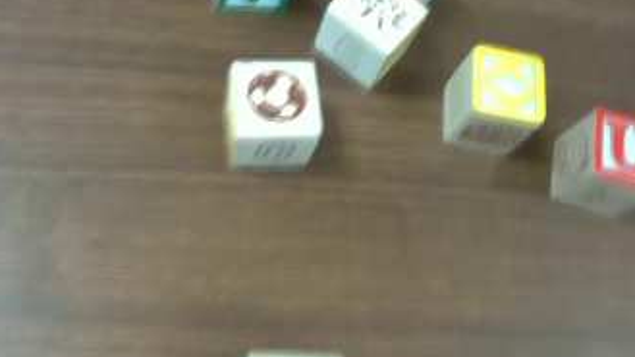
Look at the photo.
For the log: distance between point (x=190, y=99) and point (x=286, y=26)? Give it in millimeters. About 55 mm apart.
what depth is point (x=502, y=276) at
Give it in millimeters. The depth is 247 mm.
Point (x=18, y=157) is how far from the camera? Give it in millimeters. It's about 226 mm away.
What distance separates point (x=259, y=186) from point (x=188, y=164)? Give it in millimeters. They're about 28 mm apart.
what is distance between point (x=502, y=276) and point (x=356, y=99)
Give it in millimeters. Around 93 mm, point to point.
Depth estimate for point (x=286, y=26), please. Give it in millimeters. Looks like 271 mm.
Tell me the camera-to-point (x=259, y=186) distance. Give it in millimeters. Maybe 241 mm.
